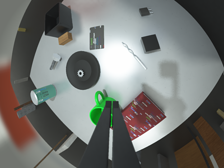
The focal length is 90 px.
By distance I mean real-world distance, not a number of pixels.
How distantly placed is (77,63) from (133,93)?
0.745ft

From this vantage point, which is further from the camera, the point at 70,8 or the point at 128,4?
the point at 70,8

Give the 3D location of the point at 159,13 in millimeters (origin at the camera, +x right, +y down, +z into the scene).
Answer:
(159, -235, 197)

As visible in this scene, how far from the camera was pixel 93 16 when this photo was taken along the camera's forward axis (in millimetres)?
253

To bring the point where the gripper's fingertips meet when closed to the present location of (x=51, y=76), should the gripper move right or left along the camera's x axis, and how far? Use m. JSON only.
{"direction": "left", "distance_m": 0.300}

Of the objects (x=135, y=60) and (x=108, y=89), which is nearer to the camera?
(x=135, y=60)

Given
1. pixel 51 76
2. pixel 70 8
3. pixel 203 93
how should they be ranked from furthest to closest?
pixel 51 76 → pixel 70 8 → pixel 203 93

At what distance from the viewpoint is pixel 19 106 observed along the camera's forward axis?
4.619 feet

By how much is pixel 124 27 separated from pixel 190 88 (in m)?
0.307

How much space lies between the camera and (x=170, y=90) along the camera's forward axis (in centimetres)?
25.0

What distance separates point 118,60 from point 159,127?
29.9cm

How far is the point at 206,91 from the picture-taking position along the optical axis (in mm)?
204

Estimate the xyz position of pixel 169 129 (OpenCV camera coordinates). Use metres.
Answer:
(0.236, 0.185, 0.279)

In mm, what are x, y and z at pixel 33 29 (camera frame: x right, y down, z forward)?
(-2147, -1478, 1394)

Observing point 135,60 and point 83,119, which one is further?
point 83,119

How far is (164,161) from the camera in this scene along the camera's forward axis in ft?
3.701

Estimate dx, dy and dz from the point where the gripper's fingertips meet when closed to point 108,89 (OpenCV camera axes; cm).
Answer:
(-1.1, 0.1, 20.9)

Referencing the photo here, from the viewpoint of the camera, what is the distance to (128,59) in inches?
10.37

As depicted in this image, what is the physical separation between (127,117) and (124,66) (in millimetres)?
167

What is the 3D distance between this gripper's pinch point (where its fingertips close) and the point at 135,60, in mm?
202

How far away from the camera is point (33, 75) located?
1.374 ft

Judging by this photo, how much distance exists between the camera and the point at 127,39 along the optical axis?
0.816ft

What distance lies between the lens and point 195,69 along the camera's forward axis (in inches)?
8.18

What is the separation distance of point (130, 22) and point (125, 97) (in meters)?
0.250

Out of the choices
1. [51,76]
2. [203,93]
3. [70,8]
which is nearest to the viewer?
[203,93]

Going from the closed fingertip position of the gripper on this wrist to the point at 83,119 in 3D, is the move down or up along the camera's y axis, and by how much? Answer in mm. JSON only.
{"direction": "down", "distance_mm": 141}

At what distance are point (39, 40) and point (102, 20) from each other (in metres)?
2.148
